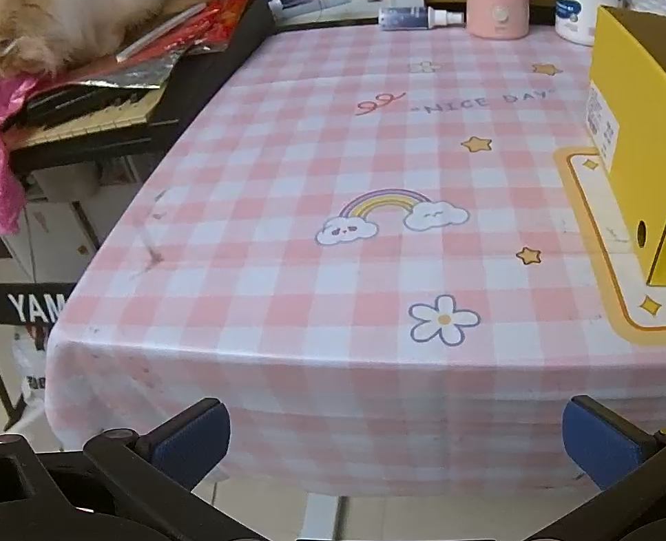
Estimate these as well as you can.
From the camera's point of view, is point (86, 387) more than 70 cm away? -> no
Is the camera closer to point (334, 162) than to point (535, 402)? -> no
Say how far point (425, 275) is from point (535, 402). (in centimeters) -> ~10.4 cm
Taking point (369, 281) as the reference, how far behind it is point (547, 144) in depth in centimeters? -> ~8.9 cm
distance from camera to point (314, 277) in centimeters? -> ~33.3 cm
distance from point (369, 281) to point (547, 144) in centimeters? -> ~21.9 cm
